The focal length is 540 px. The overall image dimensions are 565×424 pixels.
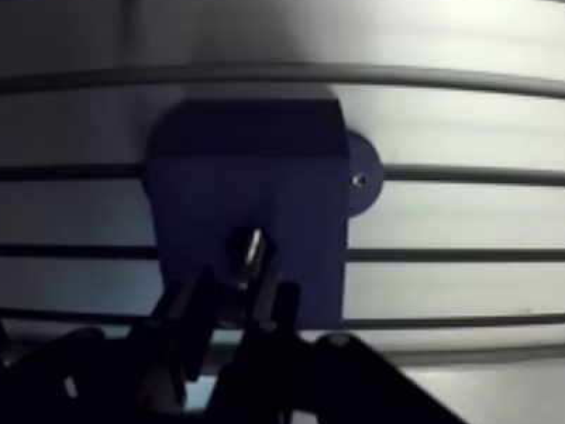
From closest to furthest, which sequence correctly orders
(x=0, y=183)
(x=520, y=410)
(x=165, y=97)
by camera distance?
(x=165, y=97), (x=0, y=183), (x=520, y=410)

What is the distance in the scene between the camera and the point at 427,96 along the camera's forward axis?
0.248 m

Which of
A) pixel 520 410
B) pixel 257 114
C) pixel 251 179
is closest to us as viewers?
pixel 251 179

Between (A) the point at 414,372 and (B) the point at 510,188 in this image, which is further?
(A) the point at 414,372

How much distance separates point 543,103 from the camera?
0.804 ft

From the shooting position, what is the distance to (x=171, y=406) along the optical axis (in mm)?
127

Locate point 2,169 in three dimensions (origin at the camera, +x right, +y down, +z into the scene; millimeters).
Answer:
(-162, -26, 281)

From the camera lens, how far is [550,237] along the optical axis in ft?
0.927

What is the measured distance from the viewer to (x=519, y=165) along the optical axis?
262mm

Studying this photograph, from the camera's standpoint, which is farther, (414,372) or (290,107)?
(414,372)

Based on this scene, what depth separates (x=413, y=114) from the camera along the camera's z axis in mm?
253

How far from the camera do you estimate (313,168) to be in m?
0.193

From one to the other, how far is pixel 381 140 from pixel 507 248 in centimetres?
10.1

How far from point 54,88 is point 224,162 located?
12.4 cm

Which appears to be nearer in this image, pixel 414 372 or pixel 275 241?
pixel 275 241

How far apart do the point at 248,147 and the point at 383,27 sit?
8.9 cm

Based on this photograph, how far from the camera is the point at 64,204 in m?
0.284

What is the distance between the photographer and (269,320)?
14.3 cm

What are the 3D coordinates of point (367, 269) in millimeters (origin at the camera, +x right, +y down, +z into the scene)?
(47, 32, 297)

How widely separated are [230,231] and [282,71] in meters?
0.089

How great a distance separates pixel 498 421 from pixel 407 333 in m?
0.114

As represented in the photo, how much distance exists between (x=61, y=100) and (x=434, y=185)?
196mm

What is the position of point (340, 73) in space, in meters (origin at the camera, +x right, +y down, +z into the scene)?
(0.027, -0.066, 0.252)
